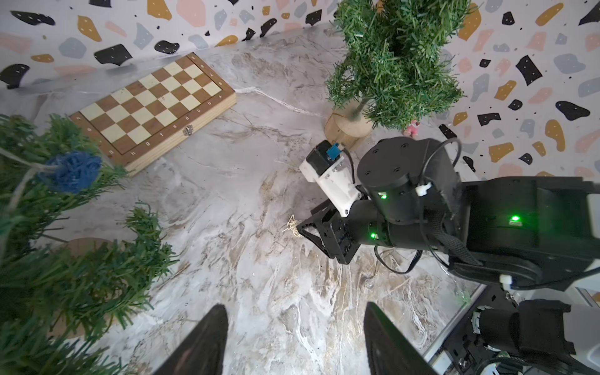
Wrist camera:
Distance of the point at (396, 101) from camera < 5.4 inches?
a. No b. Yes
a
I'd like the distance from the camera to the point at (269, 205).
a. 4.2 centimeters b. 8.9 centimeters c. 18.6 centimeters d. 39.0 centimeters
d
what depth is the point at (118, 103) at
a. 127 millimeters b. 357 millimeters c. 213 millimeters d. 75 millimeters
b
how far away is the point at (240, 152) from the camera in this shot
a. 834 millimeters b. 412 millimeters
b
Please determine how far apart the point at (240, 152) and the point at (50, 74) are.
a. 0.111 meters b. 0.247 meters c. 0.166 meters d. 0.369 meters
d
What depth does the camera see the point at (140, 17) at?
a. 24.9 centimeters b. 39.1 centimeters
b
